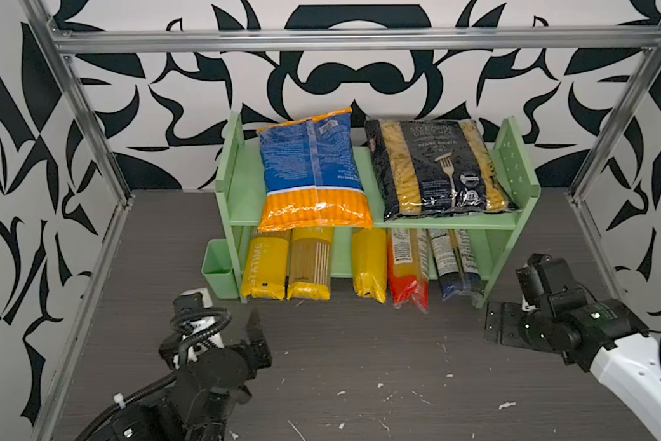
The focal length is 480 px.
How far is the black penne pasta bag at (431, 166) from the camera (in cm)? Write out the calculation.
Real size ≈ 19.9 cm
Opposite edges: (372, 170), (490, 162)
Apparent size = sqrt((490 - 372)^2 + (170 - 162)^2) = 118 px
Distance = focal length * real size / apparent size = 480 * 19.9 / 118 = 80.9 cm
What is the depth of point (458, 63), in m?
1.015
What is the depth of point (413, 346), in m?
0.963
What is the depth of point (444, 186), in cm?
78.1
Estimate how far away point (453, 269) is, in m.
0.889
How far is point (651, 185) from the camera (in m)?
1.007
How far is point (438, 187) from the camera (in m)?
0.781
